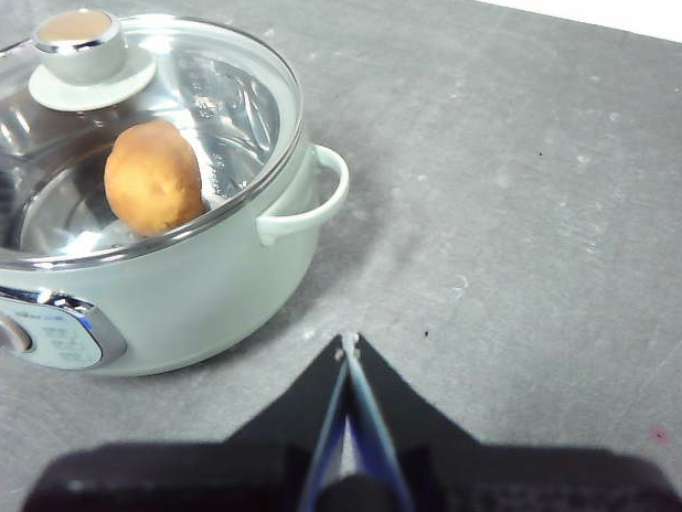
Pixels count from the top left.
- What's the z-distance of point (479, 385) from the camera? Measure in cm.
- 33.9 centimetres
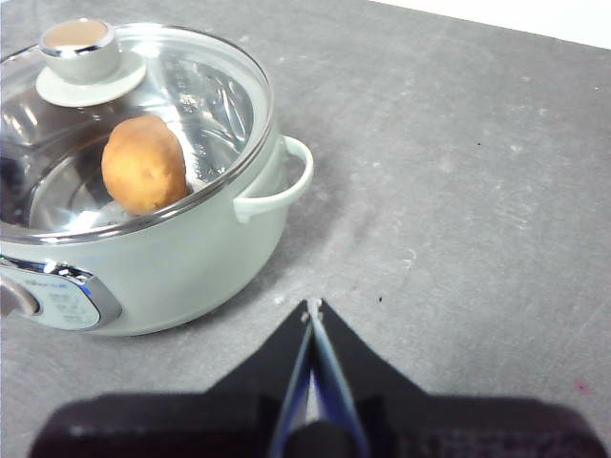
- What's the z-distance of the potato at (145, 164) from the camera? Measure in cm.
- 32.5 centimetres
